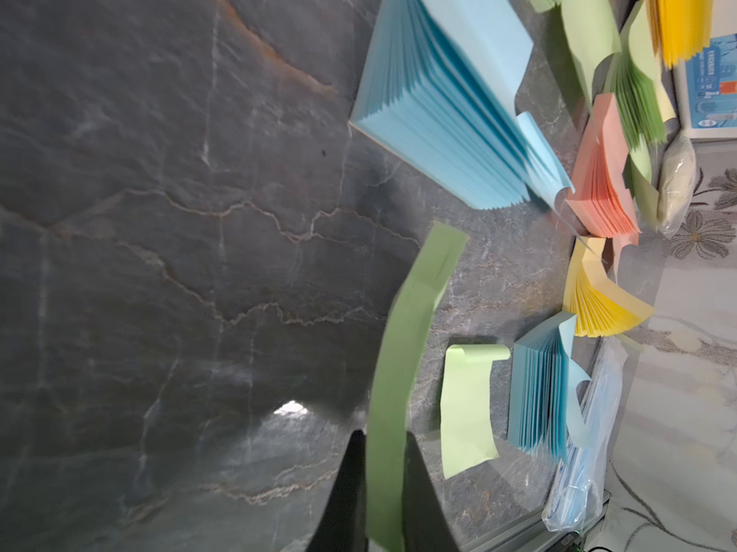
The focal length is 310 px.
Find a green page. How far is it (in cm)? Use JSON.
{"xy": [465, 416], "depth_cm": 17.0}
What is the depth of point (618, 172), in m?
0.23
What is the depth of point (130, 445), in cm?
7.4
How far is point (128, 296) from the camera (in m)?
0.07
